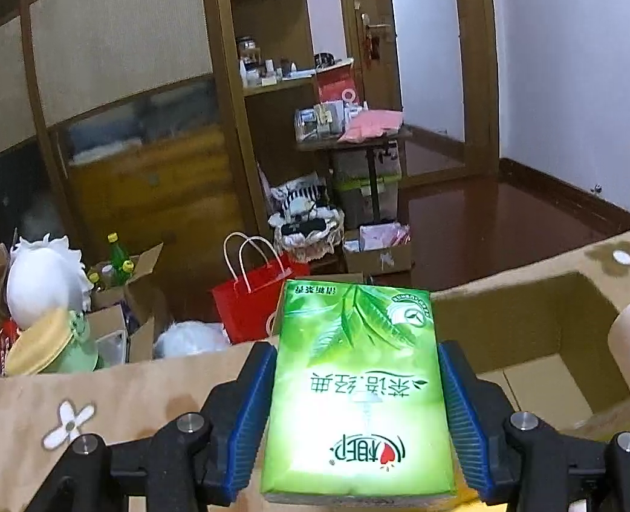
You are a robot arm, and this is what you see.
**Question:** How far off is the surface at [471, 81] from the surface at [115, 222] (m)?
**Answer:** 1.93

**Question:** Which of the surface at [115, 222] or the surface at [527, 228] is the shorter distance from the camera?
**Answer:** surface at [115, 222]

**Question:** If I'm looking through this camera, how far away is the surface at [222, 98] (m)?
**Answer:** 1.10

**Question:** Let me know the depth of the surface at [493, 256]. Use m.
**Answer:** 1.37

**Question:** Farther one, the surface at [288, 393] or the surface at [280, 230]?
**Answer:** surface at [280, 230]

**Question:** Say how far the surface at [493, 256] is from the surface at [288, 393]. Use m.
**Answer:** 1.46

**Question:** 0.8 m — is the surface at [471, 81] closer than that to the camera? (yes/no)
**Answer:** no

